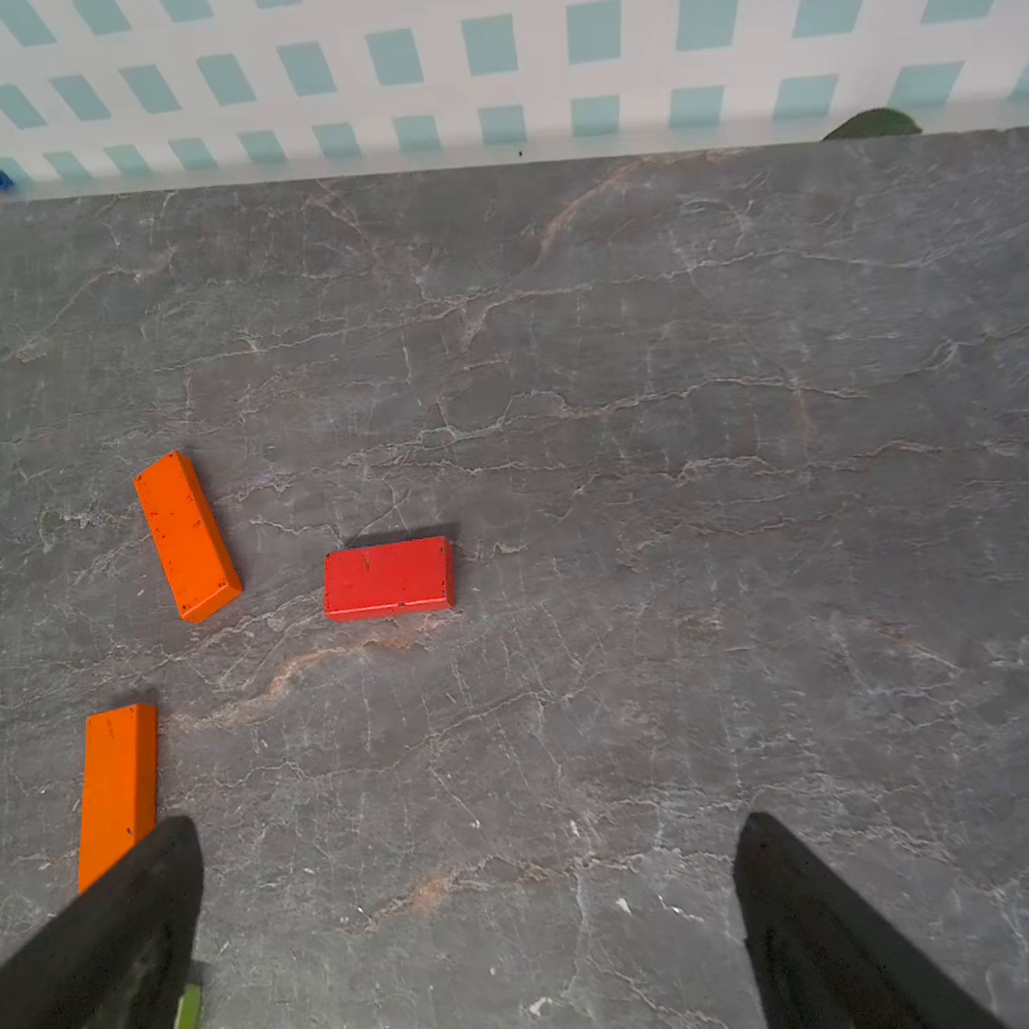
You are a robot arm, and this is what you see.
The longest side of the red block seen at (385, 580) is approximately 6.3 centimeters.
The distance separating the red block seen at (385, 580) and the orange block seen at (175, 506) is roughly 13.3 centimeters.
Of the red block seen at (385, 580) and the orange block seen at (175, 506), the shallower in depth is the red block.
